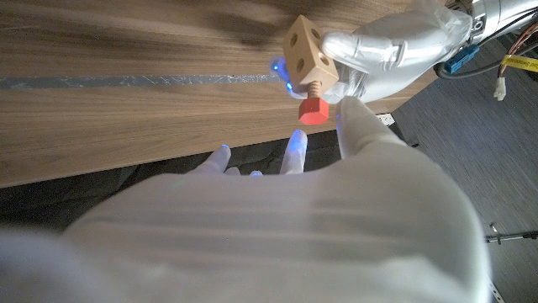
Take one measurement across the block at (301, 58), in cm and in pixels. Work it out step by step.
True size: about 3.1 cm
Edges: (286, 63), (321, 52)
Size in the image = sqrt((321 - 286)^2 + (63 - 52)^2) = 37 px
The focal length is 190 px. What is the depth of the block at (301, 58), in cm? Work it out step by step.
Distance = focal length * true size / size in the image = 190 * 3.1 / 37 = 15.9 cm
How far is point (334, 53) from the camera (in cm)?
16.2
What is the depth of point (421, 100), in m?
1.52
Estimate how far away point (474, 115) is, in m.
1.26
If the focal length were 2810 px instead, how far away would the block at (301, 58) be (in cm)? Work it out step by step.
Distance = focal length * true size / size in the image = 2810 * 3.1 / 37 = 235.4 cm
